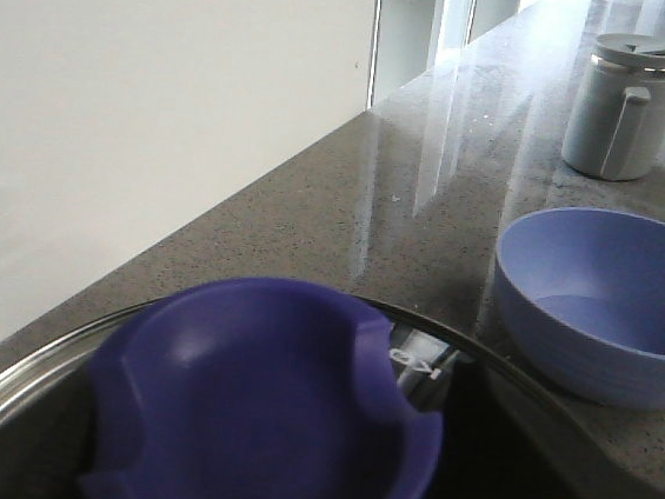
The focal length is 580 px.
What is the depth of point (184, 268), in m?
0.442
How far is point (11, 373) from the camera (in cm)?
16.6
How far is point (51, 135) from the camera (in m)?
0.358
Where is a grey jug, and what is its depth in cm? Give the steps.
Pixel: (616, 106)
Opposite edges: (603, 179), (641, 34)
Size in pixels = √((641 - 603)² + (179 - 34)²) = 150 px
Actual size ≈ 14.4 cm
Depth = focal length · actual size / size in pixels = 580 · 14.4 / 150 = 55.7 cm
